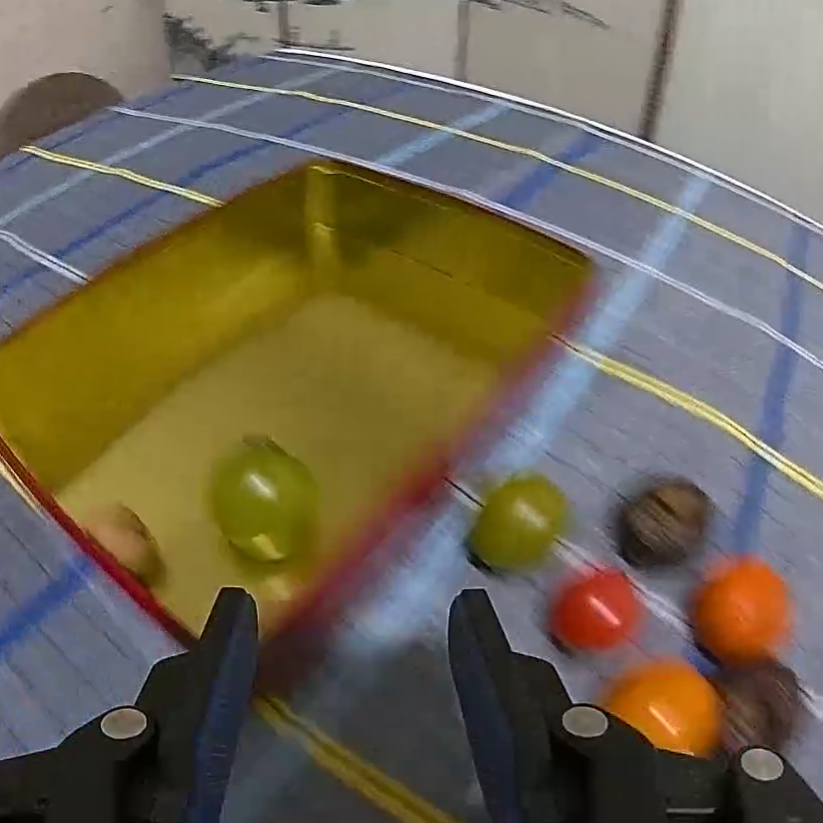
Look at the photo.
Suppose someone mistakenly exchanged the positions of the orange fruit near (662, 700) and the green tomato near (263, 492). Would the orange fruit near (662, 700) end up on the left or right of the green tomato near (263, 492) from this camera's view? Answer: Left
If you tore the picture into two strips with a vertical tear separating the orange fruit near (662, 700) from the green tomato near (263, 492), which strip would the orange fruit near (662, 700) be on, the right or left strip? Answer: Right
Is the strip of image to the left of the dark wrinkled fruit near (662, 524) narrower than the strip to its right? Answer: No
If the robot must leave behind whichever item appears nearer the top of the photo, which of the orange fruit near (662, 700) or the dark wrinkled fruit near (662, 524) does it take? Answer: The orange fruit
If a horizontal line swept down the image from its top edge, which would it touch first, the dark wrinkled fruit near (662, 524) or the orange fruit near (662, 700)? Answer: The dark wrinkled fruit
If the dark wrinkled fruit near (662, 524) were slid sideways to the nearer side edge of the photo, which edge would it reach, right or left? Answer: Right
